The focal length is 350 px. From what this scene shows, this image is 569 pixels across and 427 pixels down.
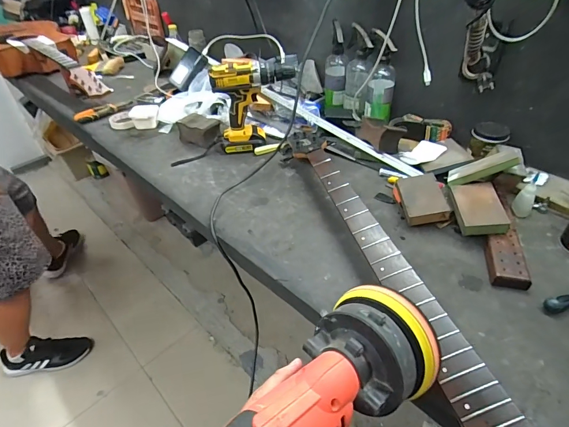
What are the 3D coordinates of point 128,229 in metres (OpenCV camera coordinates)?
(-0.823, 0.084, 1.821)

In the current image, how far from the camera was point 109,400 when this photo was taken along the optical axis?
1166 millimetres

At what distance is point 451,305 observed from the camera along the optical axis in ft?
1.706

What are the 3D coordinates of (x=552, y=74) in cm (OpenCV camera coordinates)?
(52.5, -27.2, 67.6)

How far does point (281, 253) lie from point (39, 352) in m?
1.110

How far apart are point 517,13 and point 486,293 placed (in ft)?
1.716

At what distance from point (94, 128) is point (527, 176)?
1116 millimetres

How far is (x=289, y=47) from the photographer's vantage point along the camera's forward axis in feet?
3.593

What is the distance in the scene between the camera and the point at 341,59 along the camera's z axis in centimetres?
91.7

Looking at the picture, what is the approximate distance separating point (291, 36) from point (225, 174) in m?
0.553

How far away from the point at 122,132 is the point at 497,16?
3.126 ft

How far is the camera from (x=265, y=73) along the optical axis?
0.774m

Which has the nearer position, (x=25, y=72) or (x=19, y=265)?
(x=19, y=265)

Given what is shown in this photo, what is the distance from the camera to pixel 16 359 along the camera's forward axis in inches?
46.87

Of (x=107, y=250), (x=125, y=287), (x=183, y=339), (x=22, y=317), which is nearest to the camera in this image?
(x=22, y=317)

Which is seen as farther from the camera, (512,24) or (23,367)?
(23,367)

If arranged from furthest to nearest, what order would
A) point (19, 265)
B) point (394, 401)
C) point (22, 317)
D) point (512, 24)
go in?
point (22, 317) → point (19, 265) → point (512, 24) → point (394, 401)

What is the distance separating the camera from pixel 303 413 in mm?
270

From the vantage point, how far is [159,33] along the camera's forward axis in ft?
5.135

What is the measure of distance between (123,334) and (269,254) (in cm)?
102.3

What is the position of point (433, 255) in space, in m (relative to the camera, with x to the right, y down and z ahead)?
(0.253, 0.072, 0.585)

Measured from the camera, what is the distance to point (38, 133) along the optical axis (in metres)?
2.013
